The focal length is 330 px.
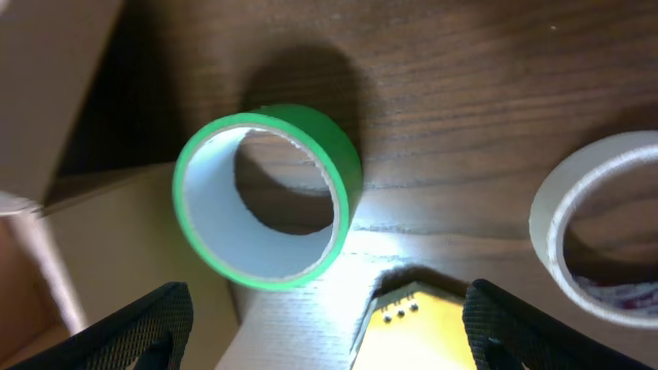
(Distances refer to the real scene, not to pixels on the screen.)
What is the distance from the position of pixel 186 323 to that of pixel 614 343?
9.10 inches

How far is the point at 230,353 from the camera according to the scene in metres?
0.262

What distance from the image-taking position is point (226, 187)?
0.204 metres

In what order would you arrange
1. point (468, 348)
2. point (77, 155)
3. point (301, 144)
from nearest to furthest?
point (301, 144) < point (468, 348) < point (77, 155)

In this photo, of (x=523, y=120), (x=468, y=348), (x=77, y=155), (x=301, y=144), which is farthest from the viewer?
(x=77, y=155)

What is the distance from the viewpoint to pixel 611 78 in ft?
0.500

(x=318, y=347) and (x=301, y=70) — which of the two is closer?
(x=301, y=70)

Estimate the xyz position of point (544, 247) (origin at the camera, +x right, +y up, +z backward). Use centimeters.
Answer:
(10.7, -3.1, -16.2)

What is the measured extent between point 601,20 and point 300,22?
0.140 m

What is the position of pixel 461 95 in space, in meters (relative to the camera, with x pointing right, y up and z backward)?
(0.069, 0.045, -0.169)

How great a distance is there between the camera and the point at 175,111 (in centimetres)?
21.0

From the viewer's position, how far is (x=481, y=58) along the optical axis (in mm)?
162

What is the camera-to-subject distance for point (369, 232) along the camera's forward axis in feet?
0.668

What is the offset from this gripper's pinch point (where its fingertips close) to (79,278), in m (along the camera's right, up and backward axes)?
(-0.103, -0.005, -0.044)

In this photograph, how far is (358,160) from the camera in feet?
0.625

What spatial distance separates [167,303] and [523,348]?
0.082 meters

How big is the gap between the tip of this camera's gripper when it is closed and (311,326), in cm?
15.6

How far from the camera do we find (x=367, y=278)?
214mm

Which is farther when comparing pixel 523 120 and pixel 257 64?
pixel 257 64

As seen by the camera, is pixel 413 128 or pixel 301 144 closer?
pixel 301 144

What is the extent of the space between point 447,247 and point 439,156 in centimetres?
5.5

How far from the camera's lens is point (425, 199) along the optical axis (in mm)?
190

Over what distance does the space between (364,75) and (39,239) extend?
161mm

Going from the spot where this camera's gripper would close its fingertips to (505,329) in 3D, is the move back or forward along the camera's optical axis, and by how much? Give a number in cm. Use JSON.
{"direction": "back", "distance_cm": 2.1}

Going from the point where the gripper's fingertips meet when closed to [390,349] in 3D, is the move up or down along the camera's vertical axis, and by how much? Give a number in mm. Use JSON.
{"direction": "down", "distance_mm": 63}

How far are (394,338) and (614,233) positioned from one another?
0.130 m

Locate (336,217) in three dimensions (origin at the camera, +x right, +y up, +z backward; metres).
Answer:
(0.005, -0.015, -0.152)
